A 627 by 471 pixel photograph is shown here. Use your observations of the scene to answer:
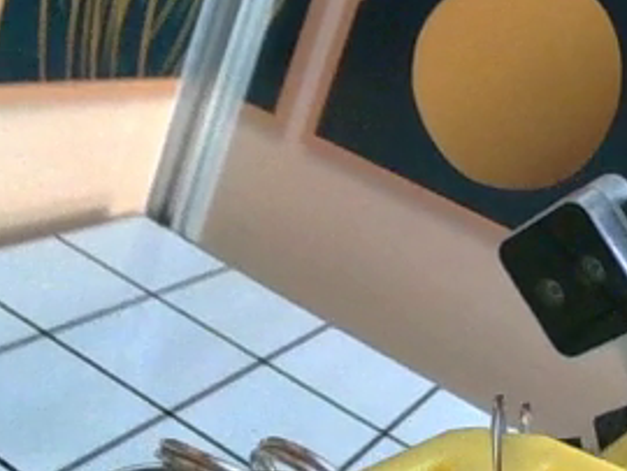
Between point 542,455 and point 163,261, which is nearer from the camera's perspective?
point 542,455

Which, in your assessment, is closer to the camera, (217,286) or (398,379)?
(398,379)

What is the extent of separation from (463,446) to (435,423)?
58.3 centimetres

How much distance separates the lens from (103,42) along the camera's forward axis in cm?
73.0

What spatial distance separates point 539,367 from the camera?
29.64 inches

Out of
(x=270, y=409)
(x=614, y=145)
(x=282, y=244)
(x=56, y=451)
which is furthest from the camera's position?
(x=282, y=244)

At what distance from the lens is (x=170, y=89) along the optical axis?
2.713ft

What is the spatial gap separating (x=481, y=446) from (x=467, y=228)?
687mm

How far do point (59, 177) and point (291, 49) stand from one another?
0.718 feet

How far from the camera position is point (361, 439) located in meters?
0.613

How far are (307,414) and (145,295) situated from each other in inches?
6.22

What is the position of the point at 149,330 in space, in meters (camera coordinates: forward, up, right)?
(0.658, -0.063, -0.107)

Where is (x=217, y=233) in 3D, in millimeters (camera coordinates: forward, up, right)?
(892, 4, -87)

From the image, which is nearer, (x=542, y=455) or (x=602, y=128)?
(x=542, y=455)

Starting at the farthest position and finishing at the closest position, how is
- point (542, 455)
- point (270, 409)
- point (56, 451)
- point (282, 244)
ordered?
point (282, 244), point (270, 409), point (56, 451), point (542, 455)

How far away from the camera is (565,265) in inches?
10.08

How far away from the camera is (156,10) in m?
0.762

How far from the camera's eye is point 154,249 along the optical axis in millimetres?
770

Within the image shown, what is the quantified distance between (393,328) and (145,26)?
327 mm

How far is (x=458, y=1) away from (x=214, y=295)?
0.303 m

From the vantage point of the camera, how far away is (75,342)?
62.1 centimetres

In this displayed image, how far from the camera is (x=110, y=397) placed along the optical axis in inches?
22.78

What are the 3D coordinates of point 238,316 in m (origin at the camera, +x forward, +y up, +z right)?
(0.710, -0.059, -0.053)
